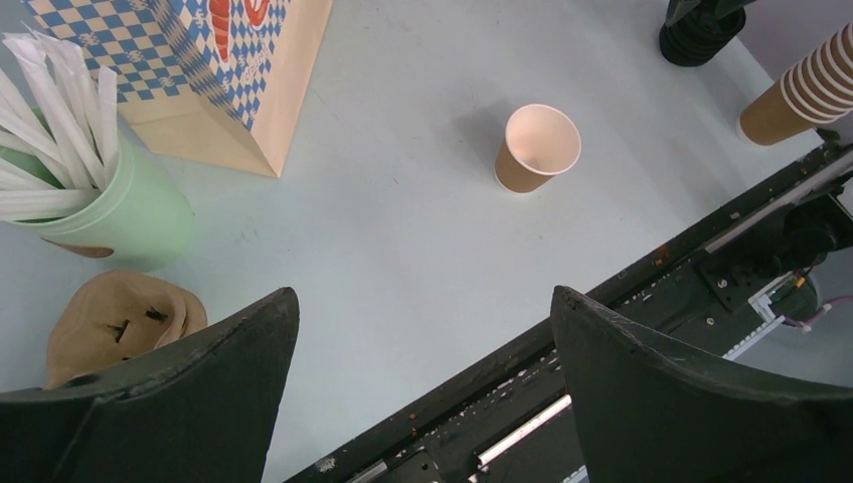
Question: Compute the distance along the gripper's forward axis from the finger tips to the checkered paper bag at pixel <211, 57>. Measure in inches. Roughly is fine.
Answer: ~9 in

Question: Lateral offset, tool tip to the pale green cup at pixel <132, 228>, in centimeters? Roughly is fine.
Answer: left 26 cm

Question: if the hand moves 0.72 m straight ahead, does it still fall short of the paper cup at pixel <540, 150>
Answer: no

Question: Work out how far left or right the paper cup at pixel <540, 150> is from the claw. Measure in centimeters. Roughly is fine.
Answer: right 14 cm

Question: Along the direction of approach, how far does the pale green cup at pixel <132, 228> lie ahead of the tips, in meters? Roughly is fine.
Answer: ~0.17 m

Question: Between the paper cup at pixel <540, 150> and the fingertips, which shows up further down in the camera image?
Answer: the fingertips

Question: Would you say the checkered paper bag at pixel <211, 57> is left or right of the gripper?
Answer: left

